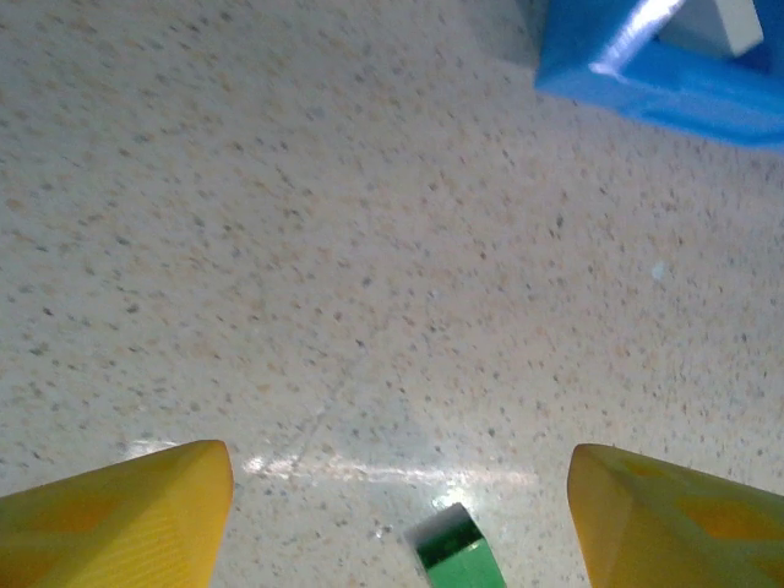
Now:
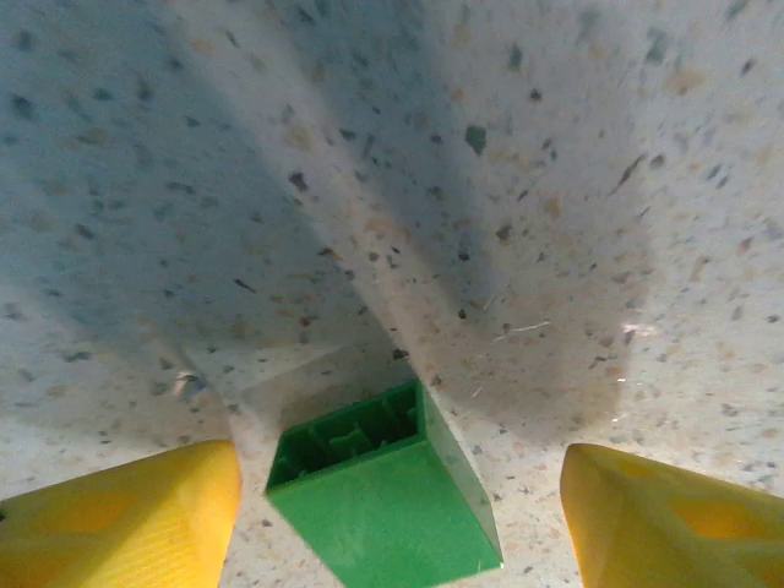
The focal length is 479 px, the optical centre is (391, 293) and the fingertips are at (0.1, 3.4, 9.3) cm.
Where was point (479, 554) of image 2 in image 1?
[496, 583]
